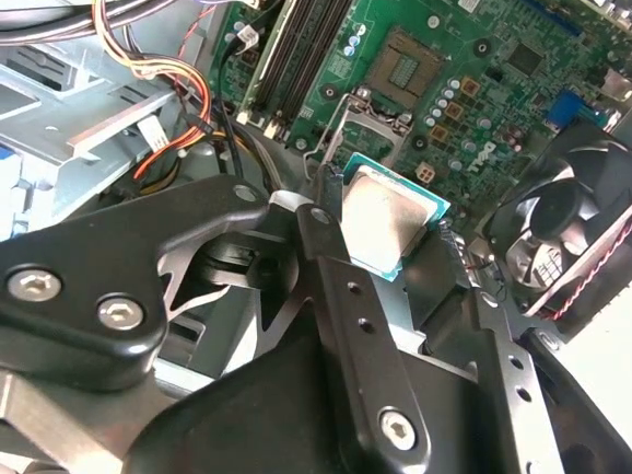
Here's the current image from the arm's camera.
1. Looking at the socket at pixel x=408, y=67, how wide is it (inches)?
Around 1.6 in
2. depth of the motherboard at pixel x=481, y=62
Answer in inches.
Around 11.5 in
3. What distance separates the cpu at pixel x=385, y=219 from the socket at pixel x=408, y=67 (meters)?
Around 0.185 m
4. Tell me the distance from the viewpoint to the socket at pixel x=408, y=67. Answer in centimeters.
Around 29.3 cm
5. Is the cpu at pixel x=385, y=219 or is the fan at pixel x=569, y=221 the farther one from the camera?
The fan
